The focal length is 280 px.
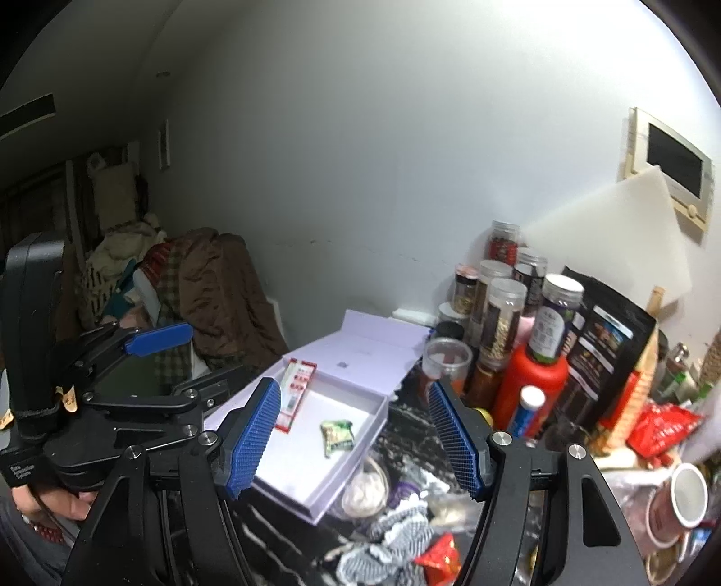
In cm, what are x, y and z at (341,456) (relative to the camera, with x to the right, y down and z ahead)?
(-2.2, 22.7, 38.0)

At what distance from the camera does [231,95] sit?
81.5 centimetres

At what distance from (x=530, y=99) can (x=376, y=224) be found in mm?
476

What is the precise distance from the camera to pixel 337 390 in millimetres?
476

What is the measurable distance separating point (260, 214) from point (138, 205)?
2351 mm

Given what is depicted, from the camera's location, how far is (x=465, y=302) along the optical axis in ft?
1.811

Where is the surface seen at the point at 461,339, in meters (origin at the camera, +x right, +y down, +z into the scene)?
(0.200, 0.061, 0.495)

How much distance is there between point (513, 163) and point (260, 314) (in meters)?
0.948

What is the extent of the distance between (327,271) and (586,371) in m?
0.721

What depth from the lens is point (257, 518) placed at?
10.90 inches

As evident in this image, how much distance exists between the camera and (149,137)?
5.279 ft

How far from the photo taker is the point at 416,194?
0.580 meters

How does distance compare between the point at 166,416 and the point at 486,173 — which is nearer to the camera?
the point at 166,416

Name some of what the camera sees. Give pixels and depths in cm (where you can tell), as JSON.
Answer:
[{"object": "black pouch", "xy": [608, 342]}, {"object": "red wrapper", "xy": [439, 557]}, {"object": "open white box", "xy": [315, 501], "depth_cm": 26.3}, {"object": "red-and-white sachet", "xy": [295, 395], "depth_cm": 45.7}, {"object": "striped cloth", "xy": [392, 531], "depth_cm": 21.3}, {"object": "cup", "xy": [680, 501]}]

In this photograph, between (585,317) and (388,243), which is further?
(388,243)

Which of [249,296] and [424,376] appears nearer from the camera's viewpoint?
[424,376]

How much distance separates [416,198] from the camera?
22.92 inches

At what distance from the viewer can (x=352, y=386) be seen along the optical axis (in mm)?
454
